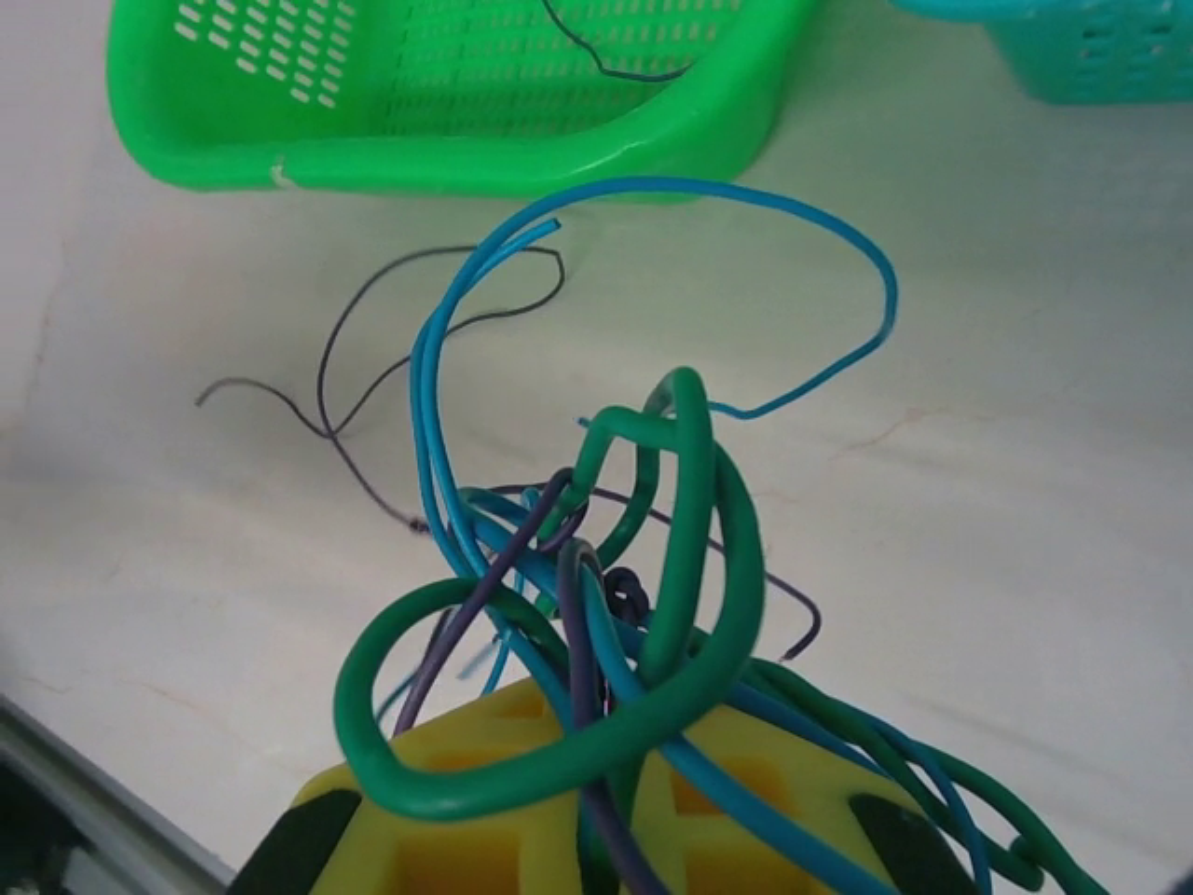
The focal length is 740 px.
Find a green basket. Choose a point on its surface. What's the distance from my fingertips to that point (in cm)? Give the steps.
Where the fingertips would meet: at (603, 709), depth: about 9.4 cm
Green basket: at (237, 94), depth: about 29.7 cm
Ahead = object depth - fingertip depth = 29.7 - 9.4 = 20.3 cm
Right of the fingertips: about -14.7 cm
Down from the fingertips: about -17.8 cm
Total distance = sqrt(ahead^2 + right^2 + down^2) = sqrt(20.3^2 + (-14.7)^2 + (-17.8)^2) = 30.7 cm
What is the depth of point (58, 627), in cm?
40.9
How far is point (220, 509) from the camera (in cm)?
36.1
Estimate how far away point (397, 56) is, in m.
0.333
